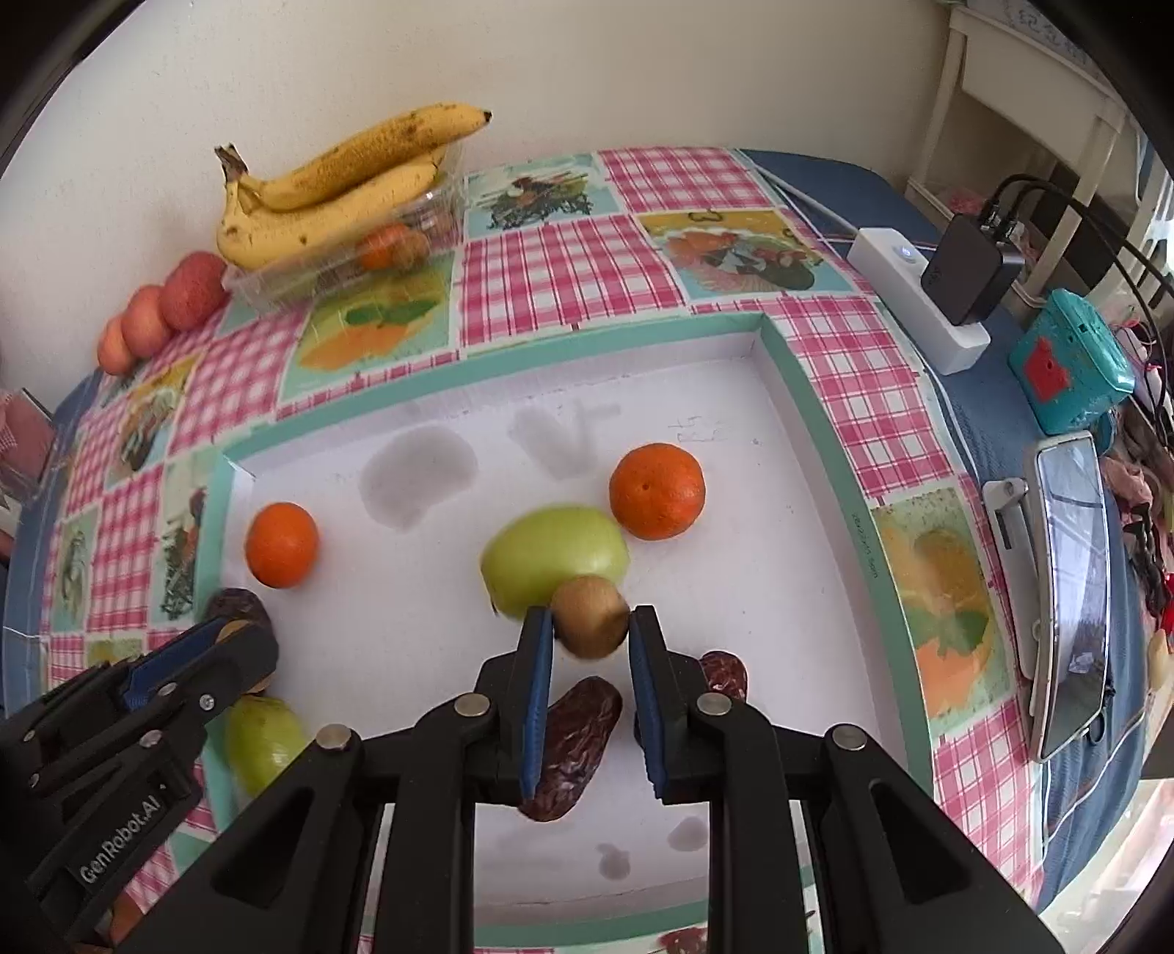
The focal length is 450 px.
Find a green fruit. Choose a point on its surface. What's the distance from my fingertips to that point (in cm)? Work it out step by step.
Where the fingertips would meet: at (588, 628), depth ≈ 12.9 cm
Green fruit: at (552, 544), depth ≈ 14.1 cm
Forward = object depth − fingertip depth = 14.1 − 12.9 = 1.2 cm
Right of the fingertips ≈ -1.1 cm
Down from the fingertips ≈ -2.4 cm
Total distance = √(forward² + right² + down²) = √(1.2² + (-1.1)² + (-2.4)²) = 2.9 cm
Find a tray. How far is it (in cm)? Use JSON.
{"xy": [389, 630], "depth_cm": 16.9}
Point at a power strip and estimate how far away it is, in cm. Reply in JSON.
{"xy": [882, 256], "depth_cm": 21.6}
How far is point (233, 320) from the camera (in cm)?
28.1
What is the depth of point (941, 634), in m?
0.15
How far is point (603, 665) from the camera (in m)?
0.16
